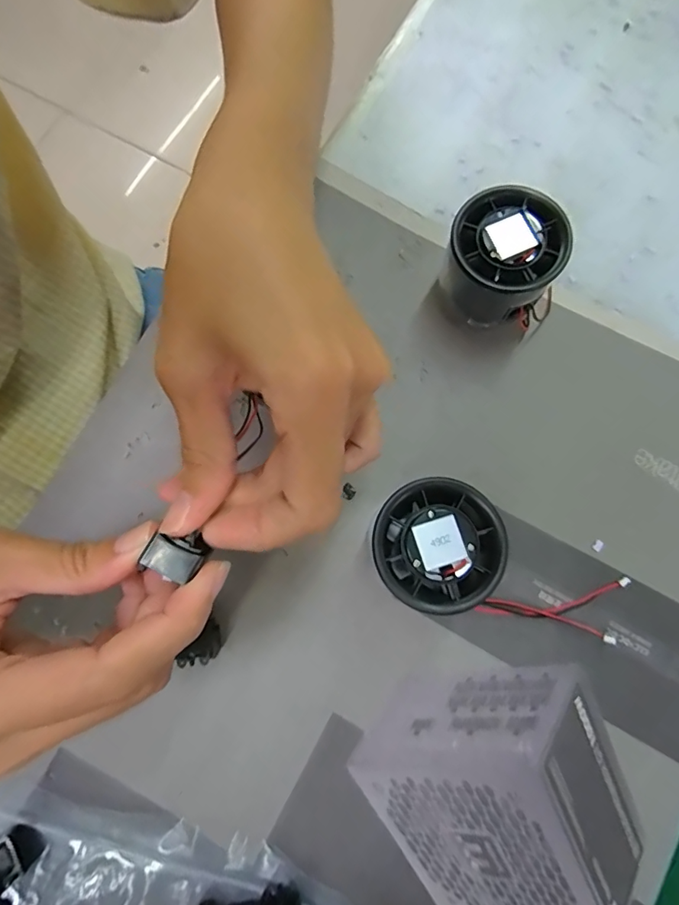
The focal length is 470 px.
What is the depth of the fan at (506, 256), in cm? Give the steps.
Opposite edges: (523, 185), (523, 327)
True size ≈ 7.6 cm
Size in pixels = 327 - 185 = 142 px
Distance = focal length × true size / size in pixels = 470 × 7.6 / 142 = 25.2 cm
